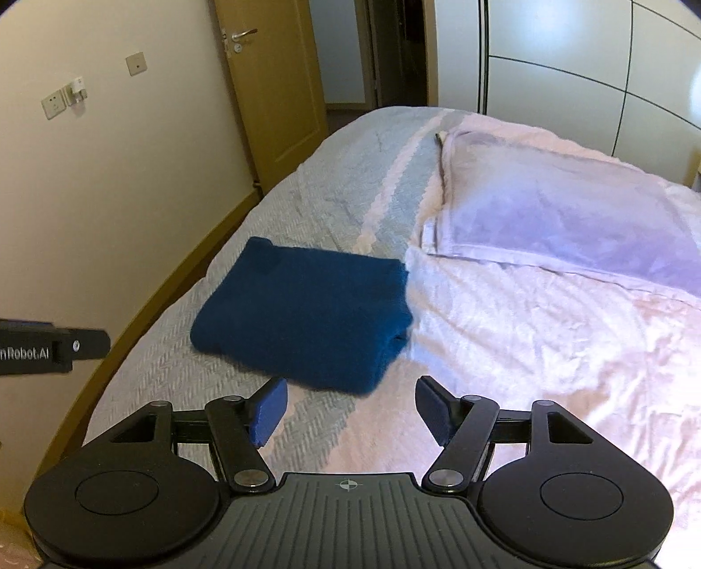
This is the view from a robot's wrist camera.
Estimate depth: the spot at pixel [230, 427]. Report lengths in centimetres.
It's 7.6 centimetres away.

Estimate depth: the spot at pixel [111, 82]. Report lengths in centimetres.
It's 79.6 centimetres away.

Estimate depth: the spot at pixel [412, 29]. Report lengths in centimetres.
It's 220.1 centimetres away.

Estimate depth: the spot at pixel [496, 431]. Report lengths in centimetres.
It's 8.1 centimetres away.

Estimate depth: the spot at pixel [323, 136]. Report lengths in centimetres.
It's 202.8 centimetres away.

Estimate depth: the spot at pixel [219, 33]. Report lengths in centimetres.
It's 111.8 centimetres away.

